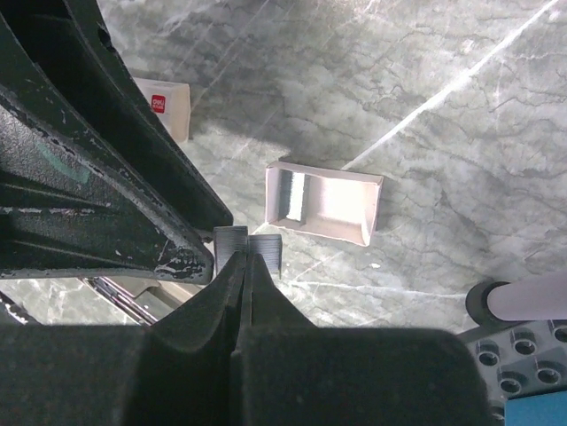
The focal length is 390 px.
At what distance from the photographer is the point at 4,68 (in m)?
0.088

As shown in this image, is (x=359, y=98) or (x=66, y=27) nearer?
(x=66, y=27)

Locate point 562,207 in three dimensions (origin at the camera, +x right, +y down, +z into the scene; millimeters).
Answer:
(110, -2, 157)

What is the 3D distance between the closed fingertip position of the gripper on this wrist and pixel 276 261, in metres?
0.012

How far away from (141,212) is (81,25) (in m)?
0.059

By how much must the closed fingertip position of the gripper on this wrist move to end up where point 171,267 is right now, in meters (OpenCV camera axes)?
(-0.023, 0.000, -0.024)

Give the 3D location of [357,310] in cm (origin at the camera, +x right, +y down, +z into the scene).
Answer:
(4.0, 5.3, 21.1)

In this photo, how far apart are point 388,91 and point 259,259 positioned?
0.092m

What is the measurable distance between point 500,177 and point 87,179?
15.5 centimetres

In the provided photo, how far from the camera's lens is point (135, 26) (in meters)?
0.198

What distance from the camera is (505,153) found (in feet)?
0.515

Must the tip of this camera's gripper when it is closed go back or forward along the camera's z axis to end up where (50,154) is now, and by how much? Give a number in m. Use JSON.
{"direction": "back", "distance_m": 0.041}

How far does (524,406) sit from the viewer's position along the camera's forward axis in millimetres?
176

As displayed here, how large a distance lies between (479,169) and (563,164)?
0.092 feet

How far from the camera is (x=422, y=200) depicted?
0.176m

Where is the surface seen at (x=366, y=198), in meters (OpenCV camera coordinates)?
(0.037, -0.007, 0.178)

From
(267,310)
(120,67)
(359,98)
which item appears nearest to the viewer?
(267,310)

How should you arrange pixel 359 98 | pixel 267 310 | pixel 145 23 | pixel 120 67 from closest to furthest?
pixel 267 310 < pixel 120 67 < pixel 359 98 < pixel 145 23

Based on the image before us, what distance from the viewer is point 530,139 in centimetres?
15.2

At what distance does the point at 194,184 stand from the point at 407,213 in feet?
0.332

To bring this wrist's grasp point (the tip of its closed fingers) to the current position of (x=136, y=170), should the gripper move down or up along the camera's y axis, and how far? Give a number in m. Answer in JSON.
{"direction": "up", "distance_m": 0.031}

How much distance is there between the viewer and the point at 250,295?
0.096 meters

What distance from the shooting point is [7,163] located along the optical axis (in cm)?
10.9

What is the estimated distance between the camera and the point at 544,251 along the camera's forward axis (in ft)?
0.542

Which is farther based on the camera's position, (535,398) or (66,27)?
(535,398)

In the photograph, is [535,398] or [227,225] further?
[535,398]

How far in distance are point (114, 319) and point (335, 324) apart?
0.615ft
